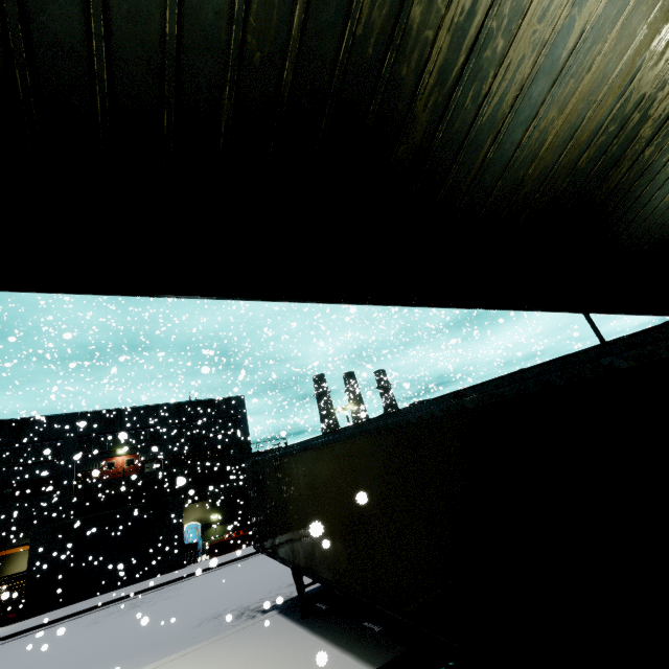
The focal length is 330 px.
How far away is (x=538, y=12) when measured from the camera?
3.56 meters

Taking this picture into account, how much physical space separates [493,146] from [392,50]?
196cm

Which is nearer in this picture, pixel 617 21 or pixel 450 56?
pixel 450 56

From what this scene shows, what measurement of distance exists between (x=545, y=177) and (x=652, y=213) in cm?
396

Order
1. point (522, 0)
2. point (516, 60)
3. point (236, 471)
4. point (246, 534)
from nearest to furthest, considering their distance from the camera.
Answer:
1. point (522, 0)
2. point (516, 60)
3. point (246, 534)
4. point (236, 471)

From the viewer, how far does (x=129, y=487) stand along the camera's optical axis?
104 feet

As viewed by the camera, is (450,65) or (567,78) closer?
(450,65)

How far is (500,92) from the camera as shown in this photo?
3.97 m

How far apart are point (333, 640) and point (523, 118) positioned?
375 inches

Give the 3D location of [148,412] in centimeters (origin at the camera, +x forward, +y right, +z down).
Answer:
(3522, -1954, 820)

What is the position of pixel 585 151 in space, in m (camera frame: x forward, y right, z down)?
(5.13, 3.86, -2.82)

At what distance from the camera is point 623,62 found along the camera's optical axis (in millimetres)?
4371

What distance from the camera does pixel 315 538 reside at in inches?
282

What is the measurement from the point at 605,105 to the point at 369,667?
921cm

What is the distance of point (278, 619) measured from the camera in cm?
867

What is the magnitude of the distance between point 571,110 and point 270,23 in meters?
4.16

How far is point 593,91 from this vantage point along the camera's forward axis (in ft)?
14.7

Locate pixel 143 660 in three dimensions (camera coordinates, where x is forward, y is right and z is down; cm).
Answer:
(920, -524, 895)

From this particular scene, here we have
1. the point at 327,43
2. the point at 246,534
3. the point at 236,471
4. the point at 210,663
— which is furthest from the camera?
the point at 236,471

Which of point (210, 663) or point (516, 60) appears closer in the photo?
point (516, 60)

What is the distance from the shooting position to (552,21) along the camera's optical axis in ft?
12.1

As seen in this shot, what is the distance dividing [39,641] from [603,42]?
85.4 ft

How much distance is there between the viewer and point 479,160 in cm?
448
